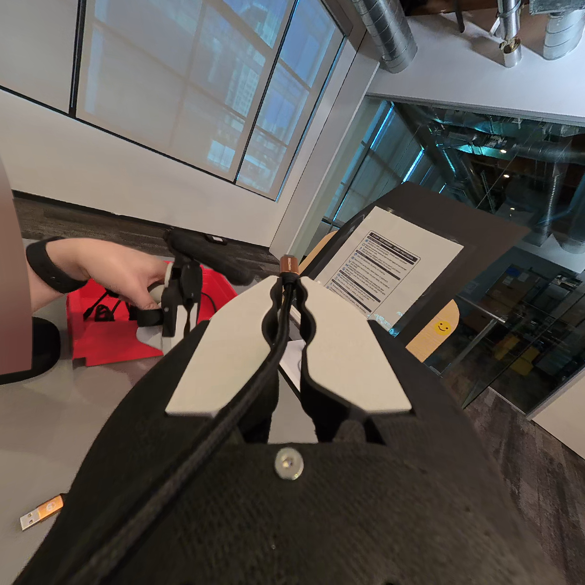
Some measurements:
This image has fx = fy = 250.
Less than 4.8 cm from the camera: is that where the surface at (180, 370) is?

Nope.

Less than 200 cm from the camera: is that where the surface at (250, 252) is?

Nope.

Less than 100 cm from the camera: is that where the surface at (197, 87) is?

Nope.

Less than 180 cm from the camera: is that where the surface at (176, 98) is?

Nope.

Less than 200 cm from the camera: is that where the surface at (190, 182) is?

Nope.

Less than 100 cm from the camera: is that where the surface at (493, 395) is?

Nope.

